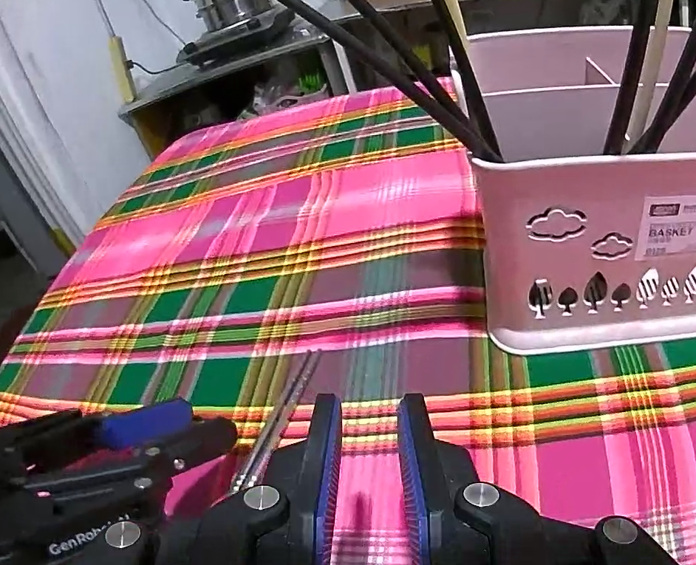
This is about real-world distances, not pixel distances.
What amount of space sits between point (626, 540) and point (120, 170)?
1572 mm

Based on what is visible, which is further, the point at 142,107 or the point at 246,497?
the point at 142,107

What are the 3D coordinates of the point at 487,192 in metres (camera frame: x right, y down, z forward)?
(0.056, -0.036, 0.175)

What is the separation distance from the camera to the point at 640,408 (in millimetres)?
180

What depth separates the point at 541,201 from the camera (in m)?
0.168

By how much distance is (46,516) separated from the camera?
115 mm

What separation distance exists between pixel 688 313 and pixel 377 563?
7.90 inches

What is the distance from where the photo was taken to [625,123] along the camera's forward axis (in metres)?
0.138

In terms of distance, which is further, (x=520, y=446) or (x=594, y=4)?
(x=594, y=4)

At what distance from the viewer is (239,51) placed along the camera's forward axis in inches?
47.61

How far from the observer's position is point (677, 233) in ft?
0.531

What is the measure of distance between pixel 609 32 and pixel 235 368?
11.79 inches

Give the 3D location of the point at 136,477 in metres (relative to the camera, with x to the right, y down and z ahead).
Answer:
(-0.084, 0.076, 0.154)

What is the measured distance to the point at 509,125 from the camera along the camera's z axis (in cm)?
19.2

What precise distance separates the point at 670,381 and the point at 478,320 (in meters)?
0.115

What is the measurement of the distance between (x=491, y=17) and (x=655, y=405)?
150.7 centimetres

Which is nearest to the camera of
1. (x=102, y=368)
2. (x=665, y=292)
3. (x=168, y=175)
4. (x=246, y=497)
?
(x=246, y=497)

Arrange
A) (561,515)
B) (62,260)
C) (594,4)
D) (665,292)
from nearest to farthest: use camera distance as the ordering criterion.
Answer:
(561,515), (665,292), (594,4), (62,260)

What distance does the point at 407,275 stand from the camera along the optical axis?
0.965 ft

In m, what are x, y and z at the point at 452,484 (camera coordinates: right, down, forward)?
(0.021, 0.040, 0.083)

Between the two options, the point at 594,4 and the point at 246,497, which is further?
the point at 594,4

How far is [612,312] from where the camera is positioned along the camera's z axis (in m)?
0.202

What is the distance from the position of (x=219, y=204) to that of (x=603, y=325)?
0.376m
